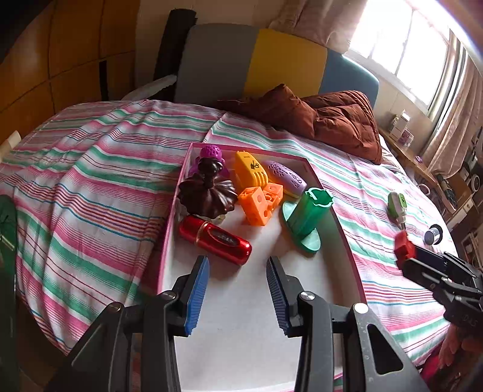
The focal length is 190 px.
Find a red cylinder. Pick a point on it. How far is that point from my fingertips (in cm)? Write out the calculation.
Where the fingertips would meet: pixel (237, 259), depth ≈ 13.1 cm
Red cylinder: pixel (210, 237), depth ≈ 16.6 cm
Forward = object depth - fingertip depth = 16.6 - 13.1 = 3.5 cm
Right of the fingertips ≈ -2.4 cm
Down from the fingertips ≈ -1.1 cm
Total distance = sqrt(forward^2 + right^2 + down^2) = sqrt(3.5^2 + (-2.4)^2 + (-1.1)^2) = 4.4 cm
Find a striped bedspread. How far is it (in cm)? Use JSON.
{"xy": [89, 181], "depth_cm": 21.4}
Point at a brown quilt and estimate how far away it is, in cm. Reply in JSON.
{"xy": [339, 118], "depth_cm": 43.2}
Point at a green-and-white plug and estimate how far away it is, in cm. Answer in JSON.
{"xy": [396, 200], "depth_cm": 29.6}
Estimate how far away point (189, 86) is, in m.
0.815
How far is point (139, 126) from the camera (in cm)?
32.9
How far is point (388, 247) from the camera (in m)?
0.244
